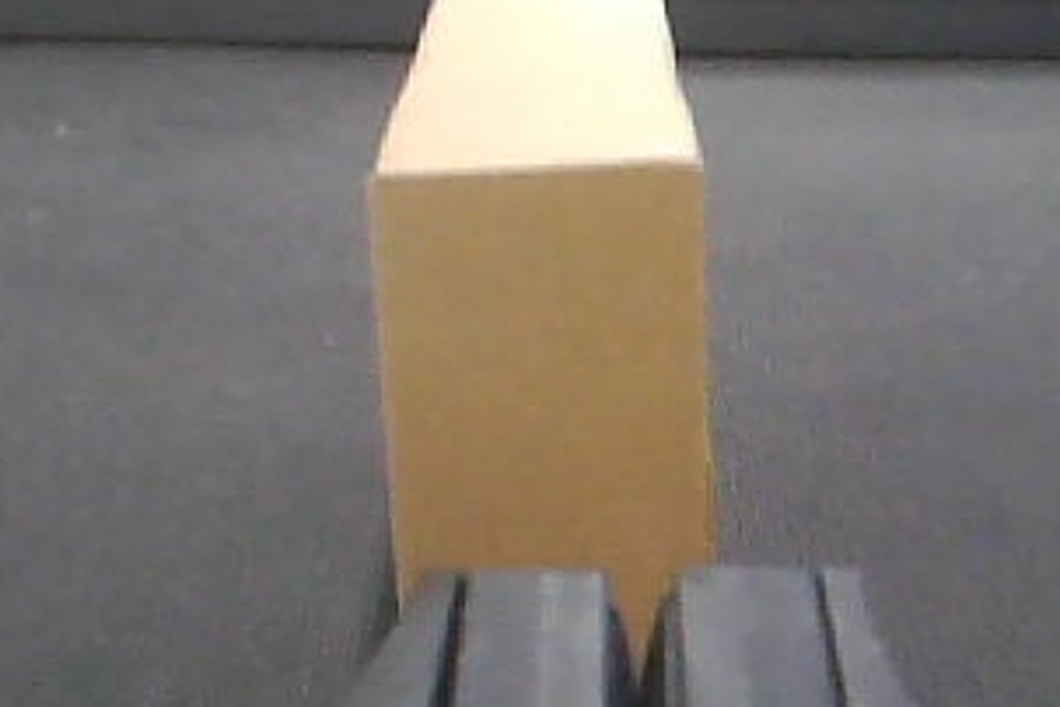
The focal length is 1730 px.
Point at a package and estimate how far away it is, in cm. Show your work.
Pixel: (547, 306)
Opposite edges: (374, 292), (703, 282)
Size in the image = sqrt((703 - 374)^2 + (292 - 282)^2) = 329 px
Actual size ≈ 5.2 cm
Distance from the camera = focal length * actual size / size in the image = 1730 * 5.2 / 329 = 27.3 cm
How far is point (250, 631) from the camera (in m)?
0.409
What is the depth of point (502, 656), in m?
0.106
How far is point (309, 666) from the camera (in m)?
0.395
